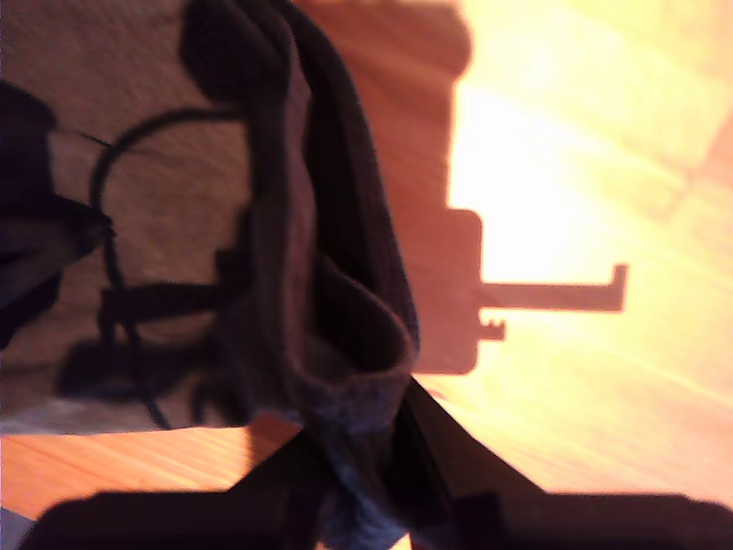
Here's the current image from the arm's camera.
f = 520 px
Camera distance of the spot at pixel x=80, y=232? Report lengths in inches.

About 7.3 in

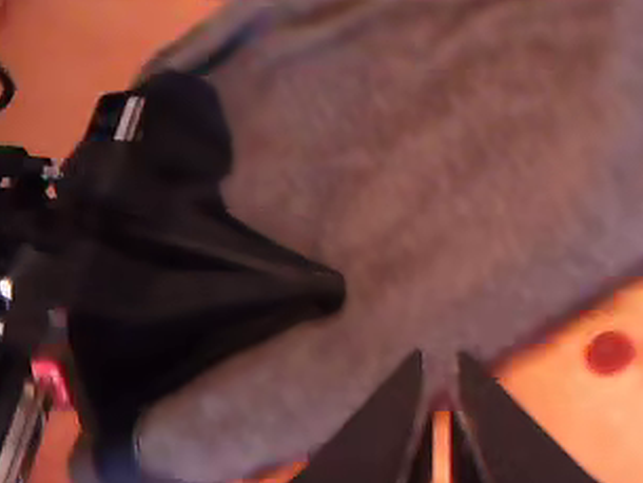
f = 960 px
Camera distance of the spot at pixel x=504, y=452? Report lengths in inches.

About 3.9 in

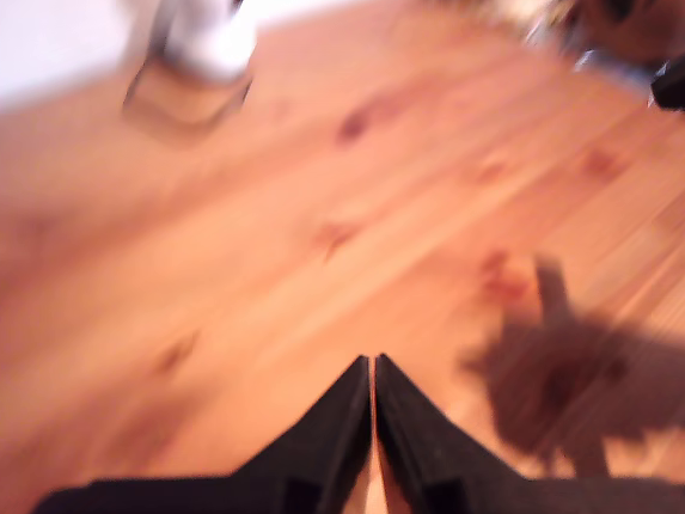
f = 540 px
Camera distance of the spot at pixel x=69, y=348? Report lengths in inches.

About 13.3 in

